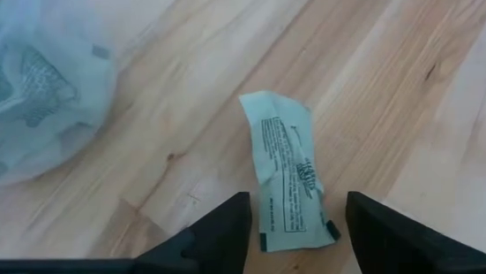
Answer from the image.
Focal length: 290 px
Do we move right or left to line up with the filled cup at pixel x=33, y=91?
Left

